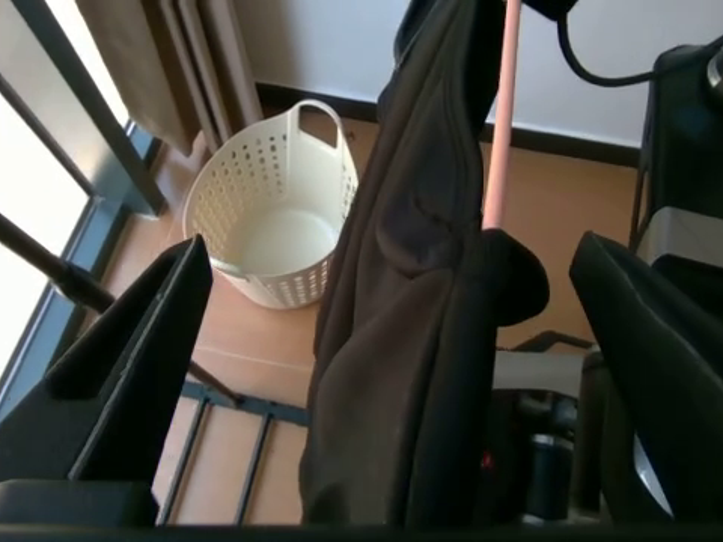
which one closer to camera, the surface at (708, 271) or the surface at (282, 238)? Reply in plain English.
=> It looks like the surface at (708, 271) is nearer.
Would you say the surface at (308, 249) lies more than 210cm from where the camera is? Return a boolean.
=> False
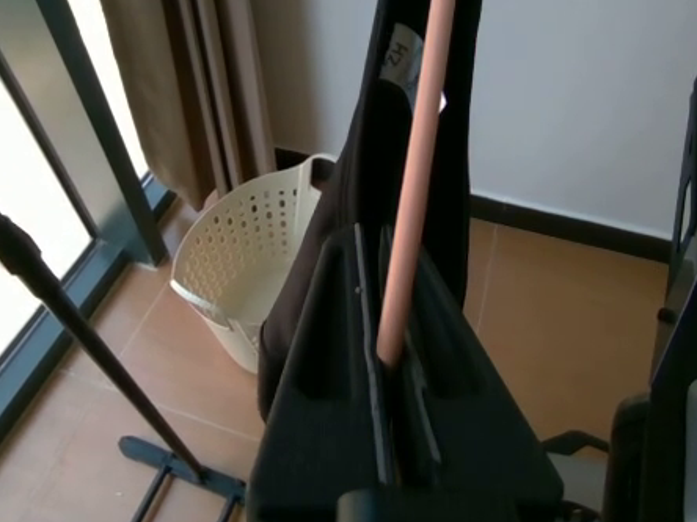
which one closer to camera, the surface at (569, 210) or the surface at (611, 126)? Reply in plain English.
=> It looks like the surface at (611, 126) is nearer.
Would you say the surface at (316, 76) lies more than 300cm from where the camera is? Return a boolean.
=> False
